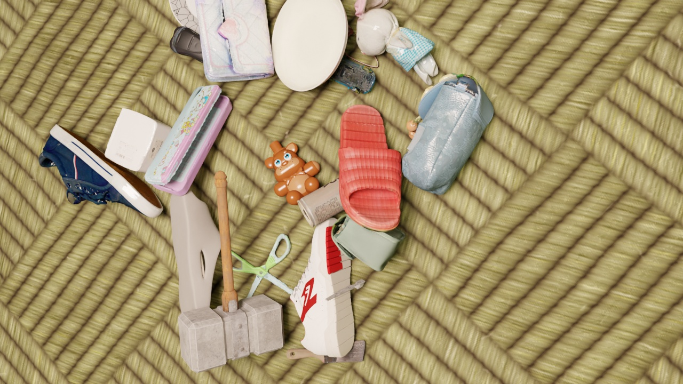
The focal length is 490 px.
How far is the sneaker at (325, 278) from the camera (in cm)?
86.0
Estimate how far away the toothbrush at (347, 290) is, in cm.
79.0
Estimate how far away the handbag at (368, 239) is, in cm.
81.5
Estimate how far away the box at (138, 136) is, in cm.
97.1
